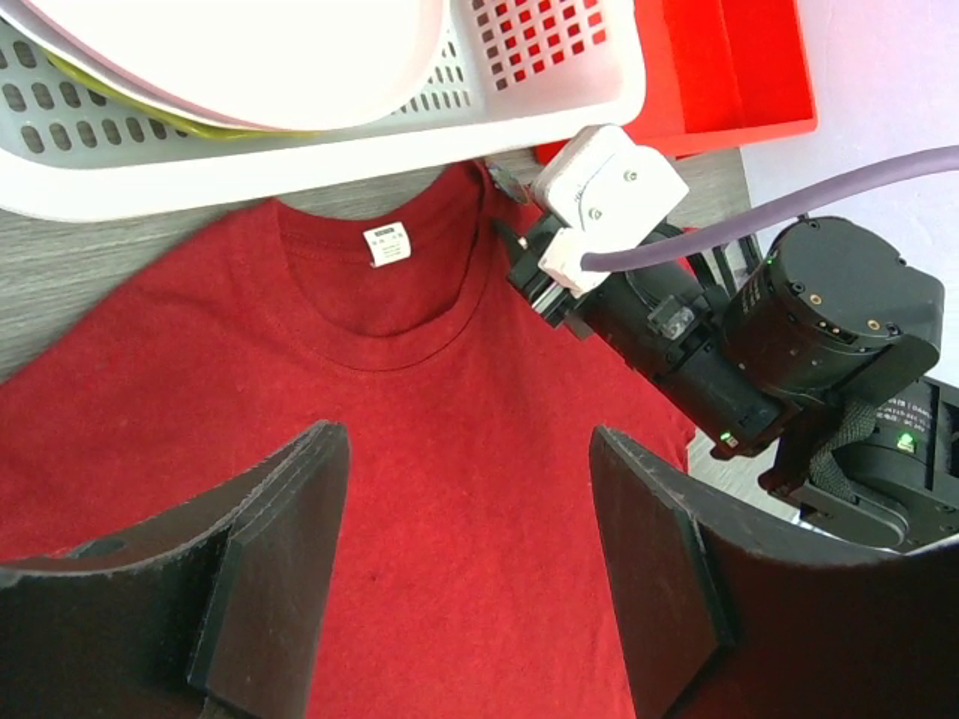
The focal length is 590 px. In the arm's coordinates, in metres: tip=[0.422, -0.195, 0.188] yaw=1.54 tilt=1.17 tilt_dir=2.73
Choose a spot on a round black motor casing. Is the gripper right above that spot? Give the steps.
Round black motor casing: at (839, 300)
Spot straight below the gripper: (230, 442)
Error right in the picture ≈ 0.140 m
Error up in the picture ≈ 0.050 m
Picture right, in the arm's axes = (cos(yaw), sin(yaw)) = (cos(1.54), sin(1.54)) = (0.031, 1.000)
Picture up, in the arm's axes = (-sin(yaw), cos(yaw)) = (-1.000, 0.031)
Move = error right × picture right + error up × picture up = 0.140 × (0.031, 1.000) + 0.050 × (-1.000, 0.031) = (-0.046, 0.142) m
Target = tip + move = (0.422, -0.195) + (-0.046, 0.142) = (0.376, -0.053) m
Length of the move = √((-0.046)² + 0.142²) = 0.149 m
Lined up (within 0.02 m)? 0.149 ≥ 0.02, so no
